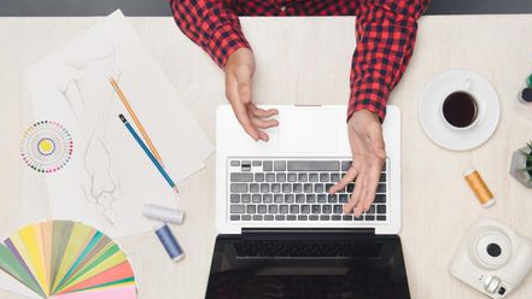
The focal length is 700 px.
### camera to the laptop distance pls
Seen from the camera, the laptop lies at a depth of 1162 millimeters.

### Could a parallel gripper set to 100 millimeters close around the white sketch paper near (103, 134)?
Nope.

### width check, the white saucer vs 300 millimeters: is it wider
Nope.

### Measure longest side of the yellow pencil near (135, 119).
The estimate for the length of the yellow pencil near (135, 119) is 177 millimeters.

### wondering how long the laptop keyboard near (296, 191) is
A ruler laid along the laptop keyboard near (296, 191) would read about 264 millimeters.

